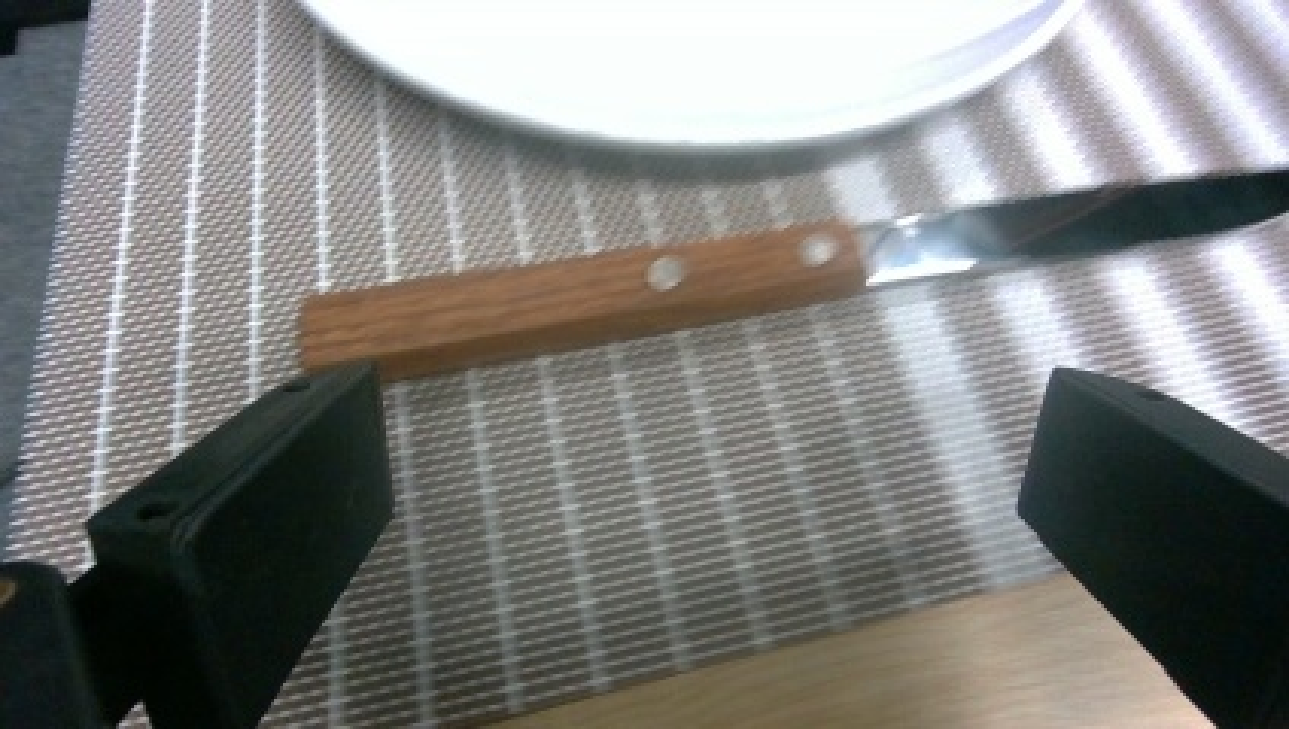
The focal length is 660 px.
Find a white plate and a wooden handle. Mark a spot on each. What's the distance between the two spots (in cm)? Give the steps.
White plate: pixel (664, 71), depth ≈ 14.5 cm
Wooden handle: pixel (445, 323), depth ≈ 11.0 cm
Difference across the image ≈ 6.9 cm
Depth difference = 14.5 − 11.0 = 3.5 cm
Straight-line distance = √(difference across the image² + depth difference²) = √(6.9² + 3.5²) = 7.7 cm
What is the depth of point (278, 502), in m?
0.067
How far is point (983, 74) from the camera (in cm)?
12.4
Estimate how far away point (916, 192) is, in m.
0.134
